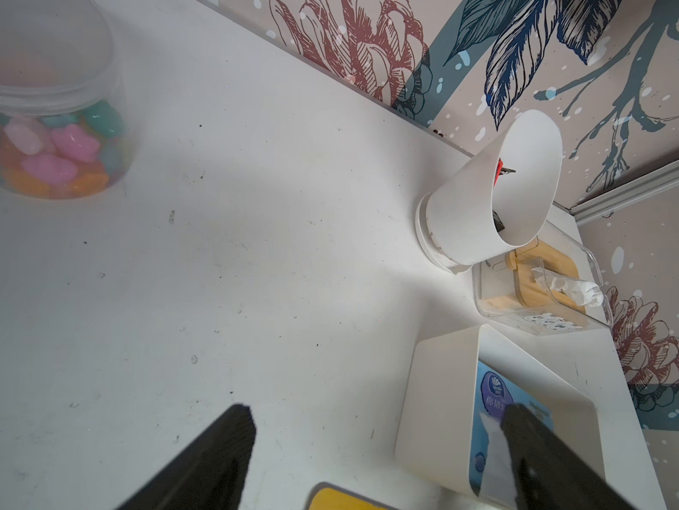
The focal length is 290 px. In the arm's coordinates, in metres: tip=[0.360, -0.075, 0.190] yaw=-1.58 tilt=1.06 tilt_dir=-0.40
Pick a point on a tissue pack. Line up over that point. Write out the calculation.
Tissue pack: pixel (492, 392)
Where the gripper would land: (250, 412)
Error right in the image: about 0.213 m
Error up in the image: about 0.015 m
Image right, in the arm's axes = (cos(yaw), sin(yaw)) = (cos(-1.58), sin(-1.58)) = (-0.009, -1.000)
Image up, in the arm's axes = (-sin(yaw), cos(yaw)) = (1.000, -0.009)
Move = error right * image right + error up * image up = 0.213 * (-0.009, -1.000) + 0.015 * (1.000, -0.009) = (0.013, -0.213) m
New position = tip + move = (0.360, -0.075) + (0.013, -0.213) = (0.373, -0.288) m
Length of the move = sqrt(0.013^2 + (-0.213)^2) = 0.213 m
Lined up before the move (within 0.02 m)? 0.213 >= 0.02, so no
